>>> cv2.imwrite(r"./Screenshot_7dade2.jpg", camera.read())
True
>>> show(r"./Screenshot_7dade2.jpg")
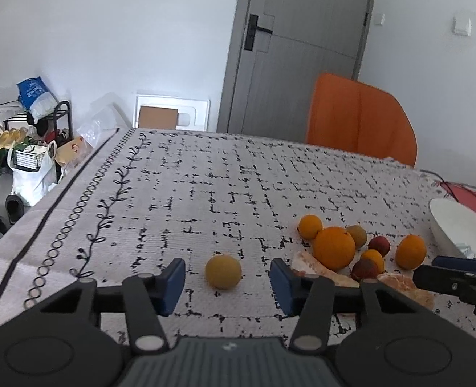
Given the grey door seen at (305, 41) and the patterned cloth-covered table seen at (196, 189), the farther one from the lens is the grey door.
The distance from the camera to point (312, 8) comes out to 136.9 cm.
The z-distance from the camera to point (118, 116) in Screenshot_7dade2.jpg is 147.5 cm.
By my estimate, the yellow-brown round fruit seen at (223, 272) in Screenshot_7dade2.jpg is 19.4 cm from the camera.
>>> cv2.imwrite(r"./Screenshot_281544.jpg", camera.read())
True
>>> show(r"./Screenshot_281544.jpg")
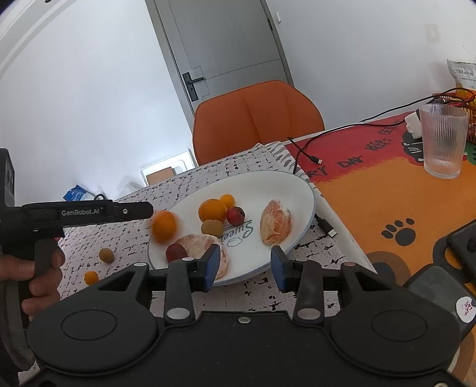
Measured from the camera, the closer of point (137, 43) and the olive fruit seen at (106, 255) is the olive fruit seen at (106, 255).
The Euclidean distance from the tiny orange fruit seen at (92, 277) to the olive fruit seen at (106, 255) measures 5.1 cm.
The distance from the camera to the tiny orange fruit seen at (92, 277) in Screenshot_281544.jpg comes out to 25.9 cm.
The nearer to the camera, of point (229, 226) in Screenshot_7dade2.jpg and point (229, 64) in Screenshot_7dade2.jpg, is point (229, 226) in Screenshot_7dade2.jpg.
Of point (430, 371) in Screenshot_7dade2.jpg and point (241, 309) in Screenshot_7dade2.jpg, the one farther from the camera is point (241, 309) in Screenshot_7dade2.jpg.
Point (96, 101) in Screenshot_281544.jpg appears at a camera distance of 143.8 cm.
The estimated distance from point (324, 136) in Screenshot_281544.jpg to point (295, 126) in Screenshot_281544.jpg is 28.4 cm.
